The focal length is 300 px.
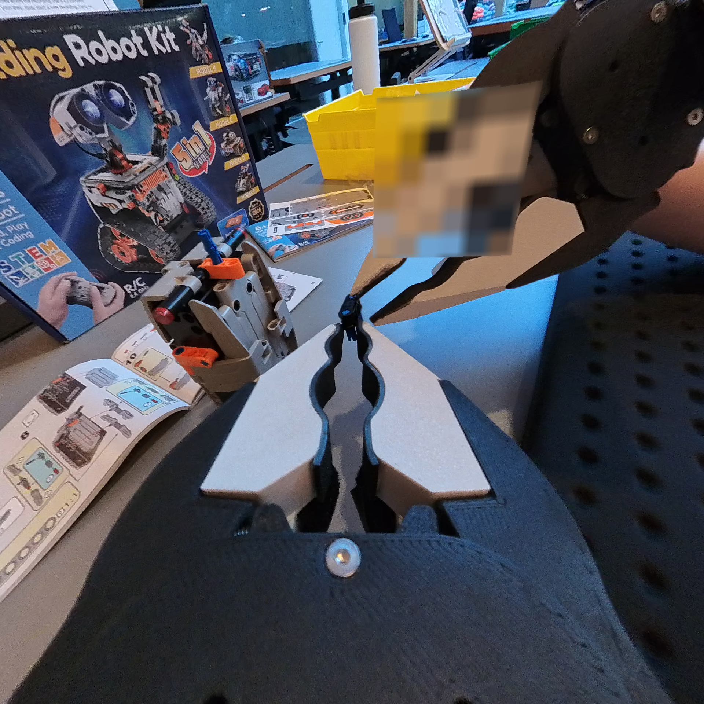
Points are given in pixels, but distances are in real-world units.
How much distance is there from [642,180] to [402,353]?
12.8 cm

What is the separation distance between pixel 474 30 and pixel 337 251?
1804 millimetres

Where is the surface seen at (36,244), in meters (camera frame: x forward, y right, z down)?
(0.267, -0.285, -0.097)

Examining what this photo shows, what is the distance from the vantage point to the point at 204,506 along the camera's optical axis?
6.2 cm

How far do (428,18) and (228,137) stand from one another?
98.5 centimetres

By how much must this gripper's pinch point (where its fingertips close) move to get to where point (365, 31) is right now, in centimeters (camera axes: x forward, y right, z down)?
(56.0, 3.2, -75.9)

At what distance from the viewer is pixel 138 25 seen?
0.899 ft

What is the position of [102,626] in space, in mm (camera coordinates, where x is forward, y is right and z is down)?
(46, -39, 43)

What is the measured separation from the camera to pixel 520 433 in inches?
7.20

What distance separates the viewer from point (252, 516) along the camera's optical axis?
0.061 meters

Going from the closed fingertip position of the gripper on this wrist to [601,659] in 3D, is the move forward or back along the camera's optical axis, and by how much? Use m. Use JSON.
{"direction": "back", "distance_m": 0.112}

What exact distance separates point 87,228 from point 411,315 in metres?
0.342

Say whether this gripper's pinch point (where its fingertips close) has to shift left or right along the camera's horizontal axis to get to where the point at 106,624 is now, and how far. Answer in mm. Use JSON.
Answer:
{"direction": "left", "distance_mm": 35}

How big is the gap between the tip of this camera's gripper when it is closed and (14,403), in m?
0.324

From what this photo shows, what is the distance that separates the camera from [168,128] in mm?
320

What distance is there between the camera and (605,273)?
24.4 cm

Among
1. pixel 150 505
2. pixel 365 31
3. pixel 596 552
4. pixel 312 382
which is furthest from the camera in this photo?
pixel 365 31

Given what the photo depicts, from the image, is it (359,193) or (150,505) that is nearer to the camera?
(150,505)

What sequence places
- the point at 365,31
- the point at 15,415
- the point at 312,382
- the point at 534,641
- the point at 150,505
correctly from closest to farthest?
the point at 534,641, the point at 150,505, the point at 312,382, the point at 15,415, the point at 365,31

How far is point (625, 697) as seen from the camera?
0.038m

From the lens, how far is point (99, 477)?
0.189 meters

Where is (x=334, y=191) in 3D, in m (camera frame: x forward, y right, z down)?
(0.517, -0.030, -0.281)

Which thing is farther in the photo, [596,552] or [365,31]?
[365,31]

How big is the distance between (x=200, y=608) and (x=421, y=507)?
41 mm

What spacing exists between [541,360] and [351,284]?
19.0 centimetres

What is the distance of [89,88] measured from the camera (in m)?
0.261

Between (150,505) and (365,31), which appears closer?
(150,505)
